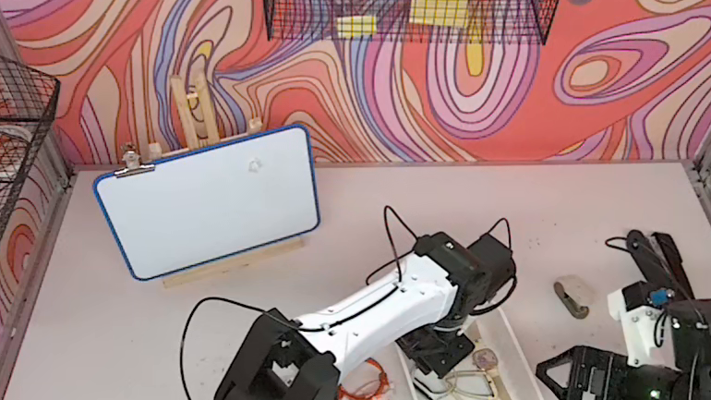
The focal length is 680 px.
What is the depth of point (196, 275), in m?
1.039
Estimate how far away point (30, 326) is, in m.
1.027
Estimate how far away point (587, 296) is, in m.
1.021
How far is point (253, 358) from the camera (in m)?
0.603
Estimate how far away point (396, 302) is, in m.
0.652
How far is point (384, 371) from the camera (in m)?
0.933
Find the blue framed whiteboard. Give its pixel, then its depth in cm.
(199, 205), 91.3 cm
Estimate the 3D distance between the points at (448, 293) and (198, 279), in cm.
49.6
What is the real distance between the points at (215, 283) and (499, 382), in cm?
45.0
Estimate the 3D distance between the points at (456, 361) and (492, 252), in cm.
15.1
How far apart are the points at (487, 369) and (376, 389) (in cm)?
16.5
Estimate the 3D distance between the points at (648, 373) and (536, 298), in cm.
36.4
